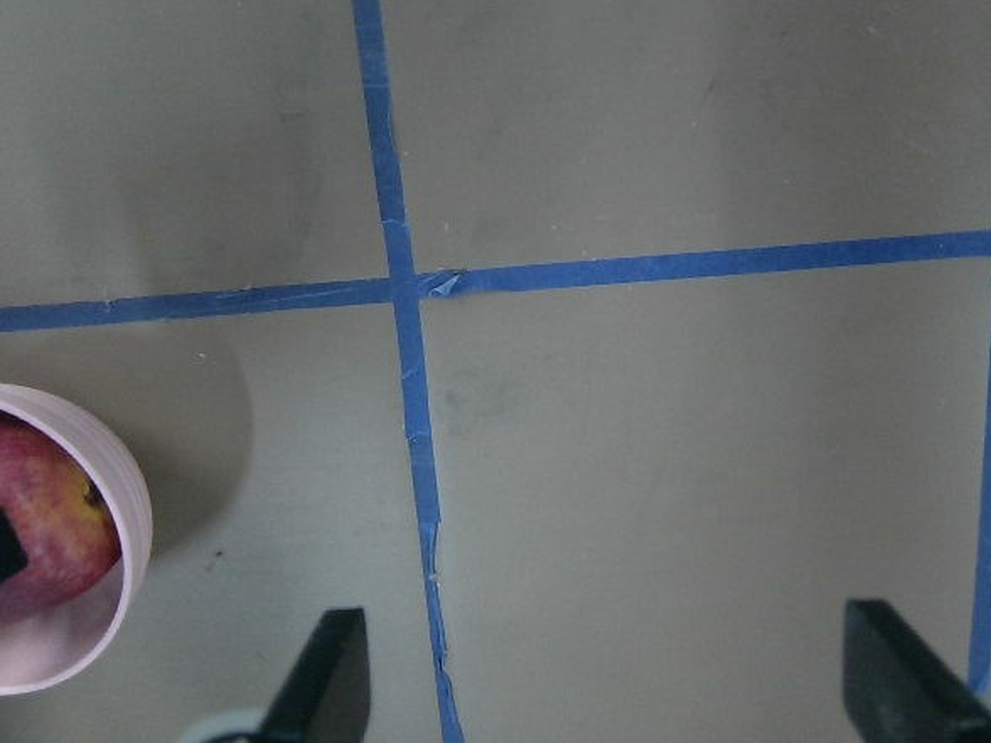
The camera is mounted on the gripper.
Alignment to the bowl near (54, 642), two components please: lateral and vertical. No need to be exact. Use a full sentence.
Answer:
You point straight at the bowl near (54, 642) after moving 202 mm left and 73 mm down.
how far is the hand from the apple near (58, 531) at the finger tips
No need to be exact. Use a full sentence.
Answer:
Measured at the fingertips, my distance to the apple near (58, 531) is 208 mm.
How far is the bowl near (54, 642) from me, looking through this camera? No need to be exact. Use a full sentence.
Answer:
Looking through the camera, the bowl near (54, 642) is about 301 mm away.
